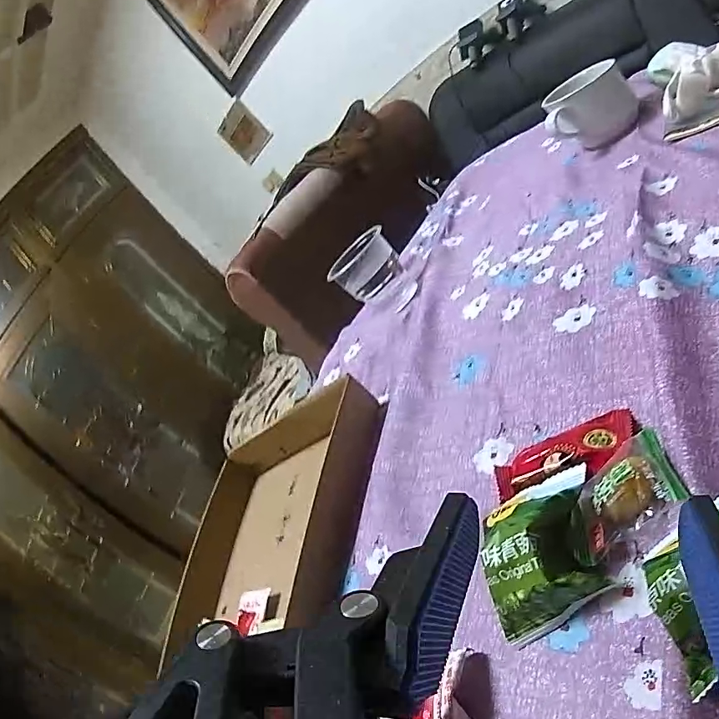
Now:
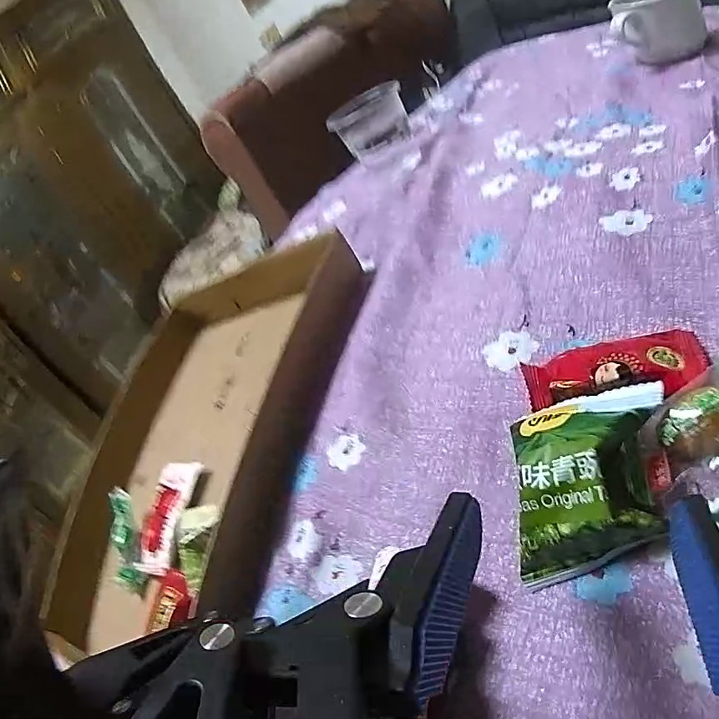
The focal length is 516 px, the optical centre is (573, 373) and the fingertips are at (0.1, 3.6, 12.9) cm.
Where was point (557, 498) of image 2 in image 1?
[510, 571]
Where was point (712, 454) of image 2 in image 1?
[636, 515]
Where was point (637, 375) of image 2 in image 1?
[574, 459]
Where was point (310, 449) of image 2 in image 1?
[352, 564]
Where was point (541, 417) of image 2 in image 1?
[501, 509]
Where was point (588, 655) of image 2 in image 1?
[561, 695]
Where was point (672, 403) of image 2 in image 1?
[597, 479]
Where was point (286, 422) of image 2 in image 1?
[329, 543]
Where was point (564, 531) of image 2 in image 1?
[520, 597]
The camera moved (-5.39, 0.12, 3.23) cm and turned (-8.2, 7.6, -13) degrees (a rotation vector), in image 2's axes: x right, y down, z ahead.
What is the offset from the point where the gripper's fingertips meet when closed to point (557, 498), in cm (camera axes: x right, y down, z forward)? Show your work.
Match in image 1: (510, 571)
Lens distortion: small
With the camera's turn undone = (510, 571) rotated by (8.2, -7.6, 13) degrees = (409, 469)
Shift in x = 409 - 557 = -148 px
Pixels from centre = 409 - 573 = -164 px
Depth = (focal length · move right - pixels from centre · move ahead) / shift = (516 · (-5.39) - (-164) · 3.23) / (-148) = (-2781.24 - (-529.72)) / (-148) = -2251.52 / (-148) = 15.2 cm
Right of the camera = (x - centre x) · depth / focal length = (557 - 573) · 15.2 / 516 = -0.5 cm
Down from the camera = (y - centre y) · depth / focal length = (498 - 373) · 15.2 / 516 = 3.7 cm
From the fingertips = (right, down, depth) - fingertips = (-0.5, 3.7, 15.2) - (0.1, 3.6, 12.9) = (-0.6, 0.1, 2.3) cm
Would closing now pinch that exact spot? no
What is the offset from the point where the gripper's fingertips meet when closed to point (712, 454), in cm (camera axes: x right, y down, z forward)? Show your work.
Match in image 1: (636, 515)
Lens distortion: small
With the camera's turn undone = (636, 515) rotated by (8.2, -7.6, 13) degrees = (543, 441)
Shift in x = 543 - 712 = -169 px
Pixels from centre = 543 - 573 = -30 px
Depth = (focal length · move right - pixels from centre · move ahead) / shift = (516 · (-5.39) - (-30) · 3.23) / (-169) = (-2781.24 - (-96.9)) / (-169) = -2684.34 / (-169) = 15.9 cm
Right of the camera ≈ 4.5 cm
Down from the camera ≈ 2.6 cm
From the fingertips = (right, down, depth) - fingertips = (4.5, 2.6, 15.9) - (0.1, 3.6, 12.9) = (4.4, -1.0, 3.0) cm
Would closing now pinch that exact spot? no
